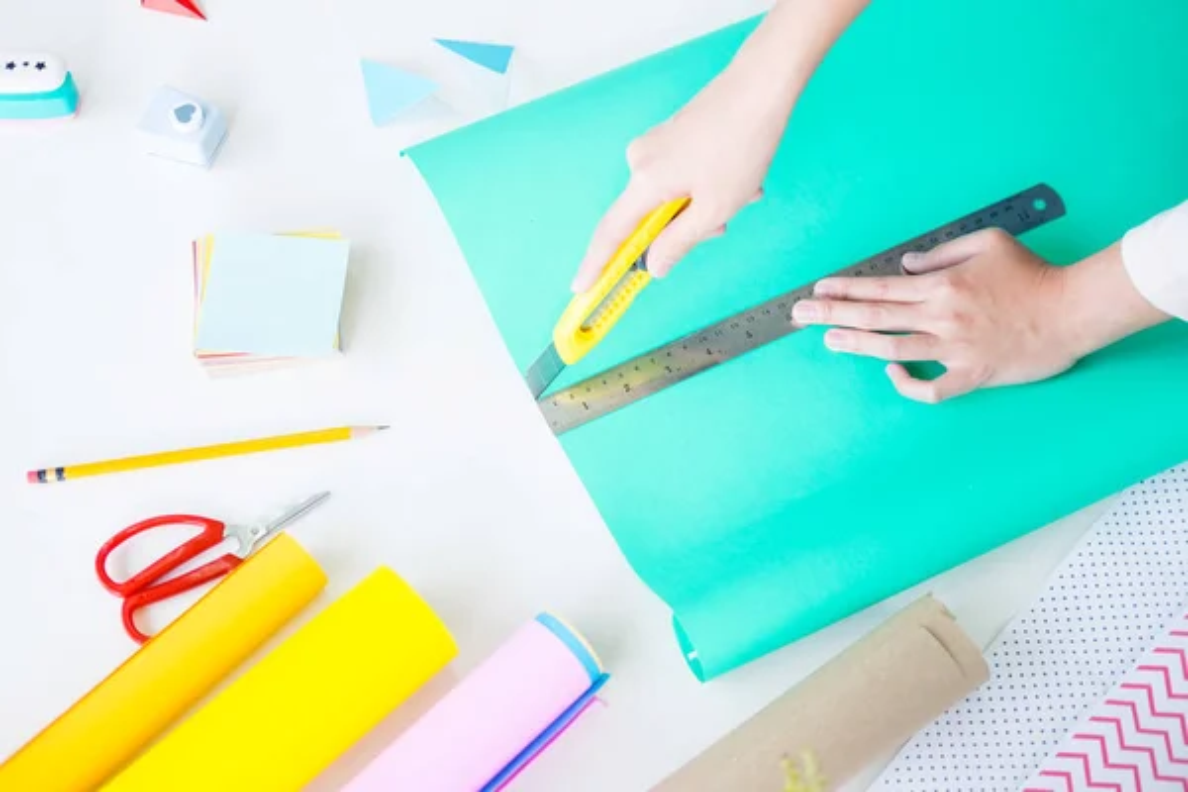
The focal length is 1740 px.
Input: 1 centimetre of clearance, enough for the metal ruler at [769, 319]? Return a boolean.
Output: False
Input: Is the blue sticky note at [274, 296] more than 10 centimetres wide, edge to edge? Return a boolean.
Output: False
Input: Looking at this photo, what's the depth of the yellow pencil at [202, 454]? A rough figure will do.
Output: Looks like 91 centimetres.
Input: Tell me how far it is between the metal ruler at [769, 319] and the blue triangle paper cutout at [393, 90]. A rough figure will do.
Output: Around 26 centimetres.
